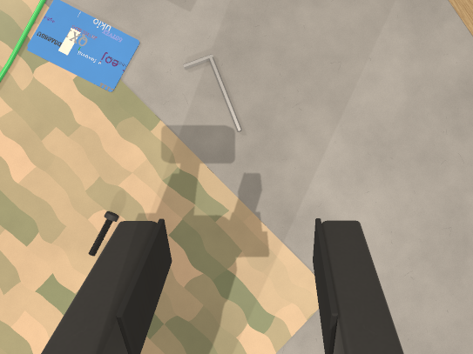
Question: Operator here: in the gripper camera, should I jog up or down to aim at the card at (83,45)?
Answer: Up

Question: How far should I advance the hand so its fingertips are level with the card at (83,45)?
Answer: 25.6 cm

Question: What's the offset between my fingertips and the spot at pixel (30,12), per axis of my own frame?
Answer: 20.9 cm to the left, then 3.6 cm up, then 27.1 cm forward

